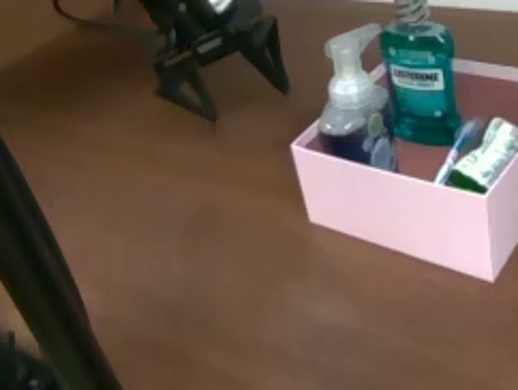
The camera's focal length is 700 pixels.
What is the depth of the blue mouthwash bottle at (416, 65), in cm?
71.1
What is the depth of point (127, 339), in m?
0.582
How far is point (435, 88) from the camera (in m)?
0.705
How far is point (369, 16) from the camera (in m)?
1.079
